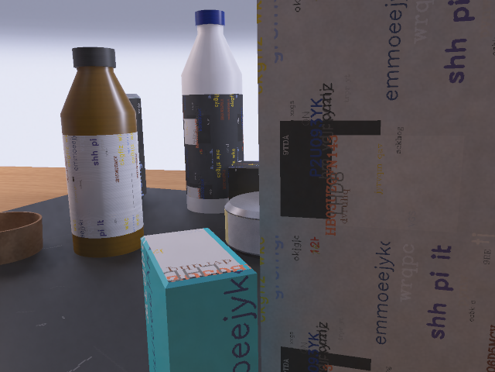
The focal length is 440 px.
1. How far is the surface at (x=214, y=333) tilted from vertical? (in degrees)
0
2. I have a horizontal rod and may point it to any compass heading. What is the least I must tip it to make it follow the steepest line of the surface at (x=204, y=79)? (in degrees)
90
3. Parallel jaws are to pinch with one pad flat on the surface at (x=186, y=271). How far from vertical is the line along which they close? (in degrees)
0
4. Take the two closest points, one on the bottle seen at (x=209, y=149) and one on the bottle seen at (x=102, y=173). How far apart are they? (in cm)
9.0
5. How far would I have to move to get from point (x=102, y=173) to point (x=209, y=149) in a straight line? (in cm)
13.9
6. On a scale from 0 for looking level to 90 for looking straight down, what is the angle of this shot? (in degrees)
11
